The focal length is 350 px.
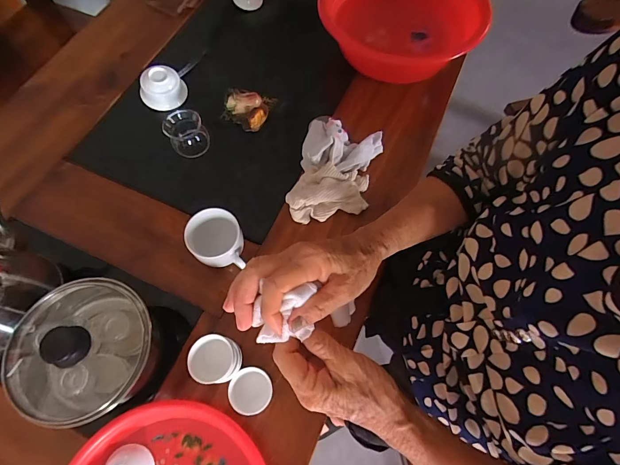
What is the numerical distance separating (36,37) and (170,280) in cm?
126.8

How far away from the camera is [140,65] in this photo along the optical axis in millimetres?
714

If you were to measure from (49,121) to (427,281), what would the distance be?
0.71m

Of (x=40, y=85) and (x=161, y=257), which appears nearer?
(x=161, y=257)

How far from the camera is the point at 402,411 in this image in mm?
271

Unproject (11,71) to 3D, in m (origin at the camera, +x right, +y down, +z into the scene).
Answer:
(-0.996, -0.537, 1.158)

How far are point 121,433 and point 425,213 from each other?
0.45 metres

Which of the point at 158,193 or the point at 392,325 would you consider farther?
the point at 158,193

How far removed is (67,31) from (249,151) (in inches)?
43.87

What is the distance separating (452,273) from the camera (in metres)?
0.35

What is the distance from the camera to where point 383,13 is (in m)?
0.70

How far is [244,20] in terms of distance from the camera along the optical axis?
2.532ft

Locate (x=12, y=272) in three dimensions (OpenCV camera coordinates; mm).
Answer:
(-392, 52, 457)

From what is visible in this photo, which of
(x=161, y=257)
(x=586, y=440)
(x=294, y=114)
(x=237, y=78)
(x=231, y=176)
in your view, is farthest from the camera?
(x=237, y=78)

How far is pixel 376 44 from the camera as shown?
689mm

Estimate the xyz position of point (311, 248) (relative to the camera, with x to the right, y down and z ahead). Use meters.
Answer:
(0.002, 0.013, 0.278)

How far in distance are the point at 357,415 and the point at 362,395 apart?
19 mm

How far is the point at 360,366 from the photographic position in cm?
27.6

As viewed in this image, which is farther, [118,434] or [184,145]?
[184,145]

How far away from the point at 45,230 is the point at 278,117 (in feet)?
1.41

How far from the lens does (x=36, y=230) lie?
571 millimetres

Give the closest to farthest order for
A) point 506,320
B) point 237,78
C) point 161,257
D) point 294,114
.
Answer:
point 506,320 < point 161,257 < point 294,114 < point 237,78

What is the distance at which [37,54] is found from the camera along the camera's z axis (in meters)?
1.20
